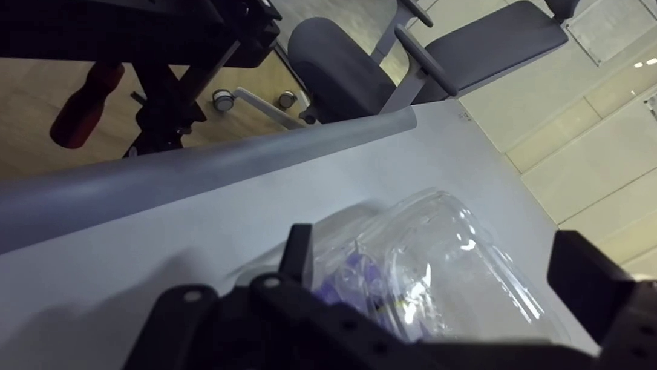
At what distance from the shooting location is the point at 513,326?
0.430 m

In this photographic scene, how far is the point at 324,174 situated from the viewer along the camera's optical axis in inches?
13.74

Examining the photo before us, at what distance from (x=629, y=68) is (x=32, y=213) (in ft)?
16.115

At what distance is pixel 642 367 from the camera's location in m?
0.077

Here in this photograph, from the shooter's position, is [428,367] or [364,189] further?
[364,189]

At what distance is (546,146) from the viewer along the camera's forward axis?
435.5cm

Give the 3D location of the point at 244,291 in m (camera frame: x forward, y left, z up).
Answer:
(0.120, 0.023, -0.029)

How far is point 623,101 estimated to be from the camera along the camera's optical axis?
4035mm

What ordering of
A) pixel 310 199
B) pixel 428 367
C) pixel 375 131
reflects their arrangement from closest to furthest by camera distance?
pixel 428 367 < pixel 310 199 < pixel 375 131

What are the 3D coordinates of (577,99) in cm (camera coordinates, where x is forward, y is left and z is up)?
(418.5, -240.3, 83.0)

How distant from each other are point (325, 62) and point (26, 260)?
4.267 ft

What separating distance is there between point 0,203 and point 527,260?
590 millimetres

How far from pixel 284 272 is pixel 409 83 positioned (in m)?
1.166

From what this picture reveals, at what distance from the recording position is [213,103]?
164.4cm

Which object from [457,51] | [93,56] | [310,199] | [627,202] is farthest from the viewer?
[627,202]

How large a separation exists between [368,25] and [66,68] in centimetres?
288.0

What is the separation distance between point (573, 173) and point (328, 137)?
4576 mm

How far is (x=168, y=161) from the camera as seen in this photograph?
24.1 centimetres

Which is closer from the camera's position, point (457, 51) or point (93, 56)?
point (93, 56)

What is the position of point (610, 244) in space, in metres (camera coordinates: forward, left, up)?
(4.216, -2.770, -0.583)

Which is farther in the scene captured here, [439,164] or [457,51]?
[457,51]

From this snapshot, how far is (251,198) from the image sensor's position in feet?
0.887

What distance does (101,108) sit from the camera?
1.273 ft
